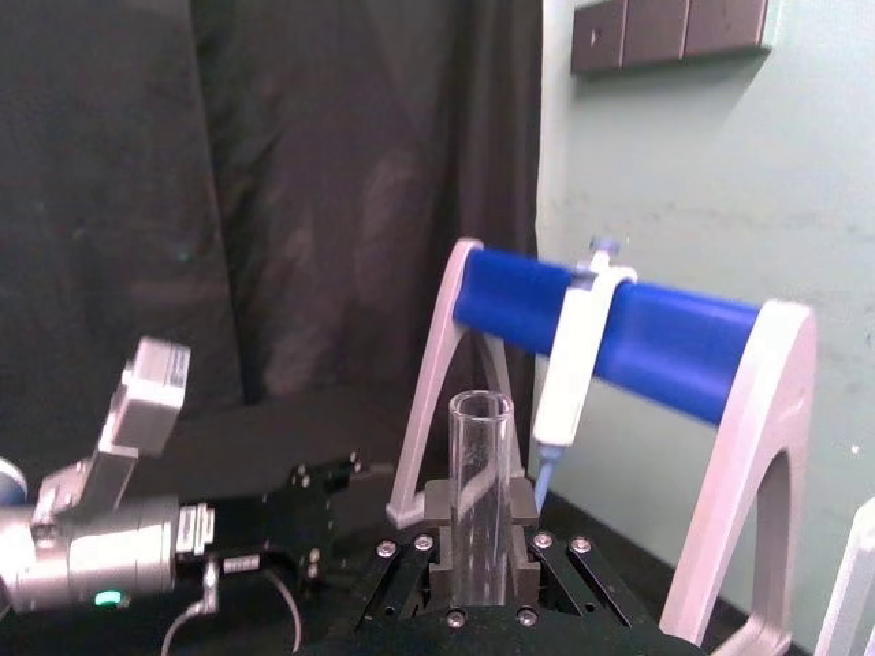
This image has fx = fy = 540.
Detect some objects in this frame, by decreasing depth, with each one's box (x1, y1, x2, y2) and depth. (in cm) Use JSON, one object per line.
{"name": "black curtain", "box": [0, 0, 541, 477], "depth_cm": 71.4}
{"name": "white plastic stand", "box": [387, 239, 524, 529], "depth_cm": 53.1}
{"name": "white plastic stand", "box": [660, 301, 816, 656], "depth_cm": 27.9}

